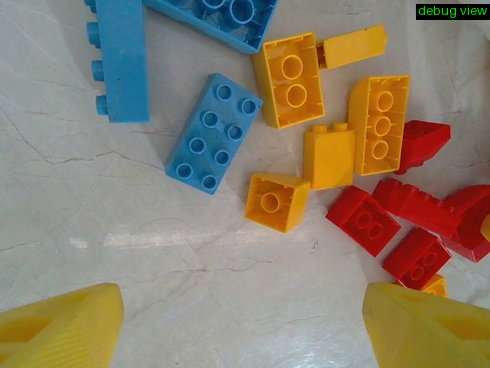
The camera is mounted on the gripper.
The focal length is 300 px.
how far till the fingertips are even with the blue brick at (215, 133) 3.8 inches
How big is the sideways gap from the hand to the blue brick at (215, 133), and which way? Left 0.6 inches
